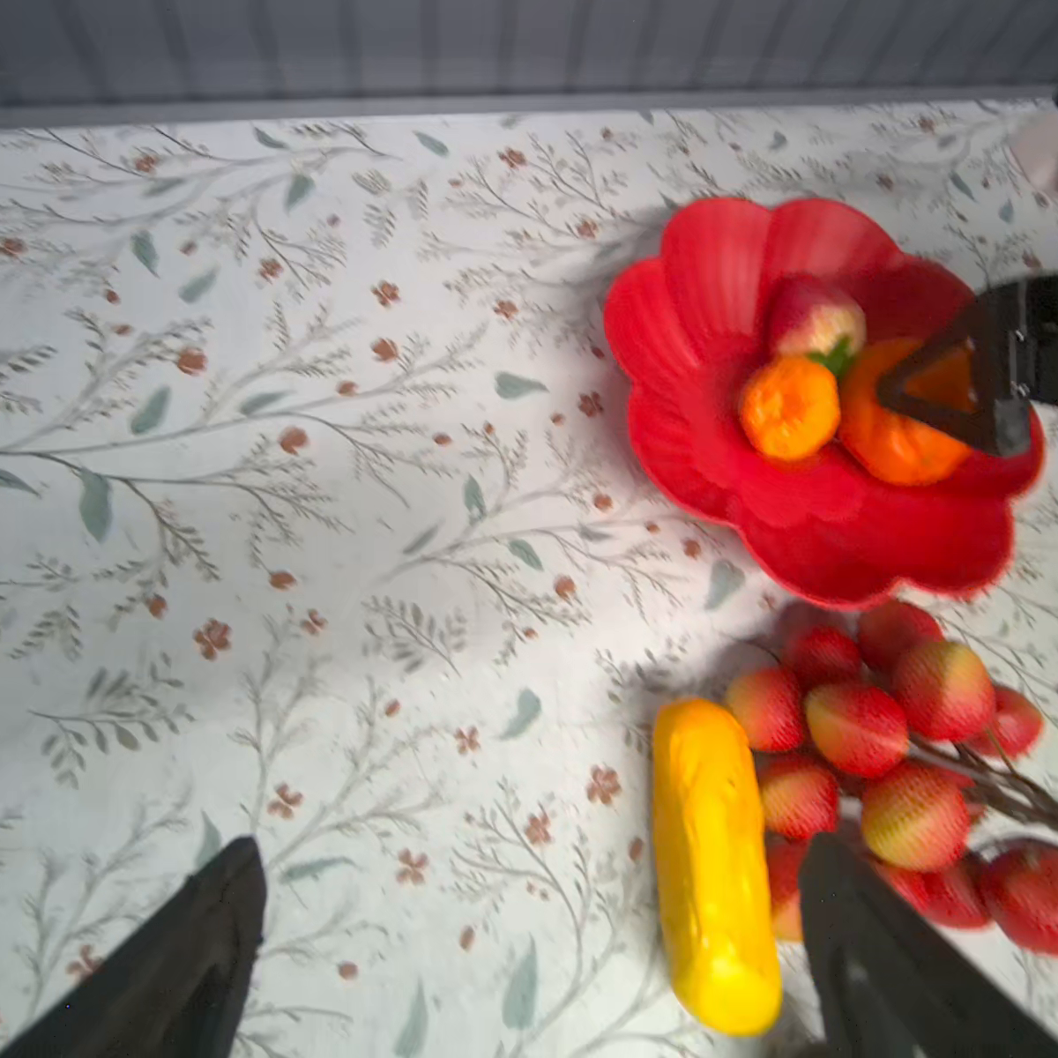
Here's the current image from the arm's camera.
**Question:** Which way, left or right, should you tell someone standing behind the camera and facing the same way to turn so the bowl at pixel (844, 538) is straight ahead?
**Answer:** Right.

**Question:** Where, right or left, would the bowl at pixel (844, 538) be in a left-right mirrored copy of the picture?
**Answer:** Left.

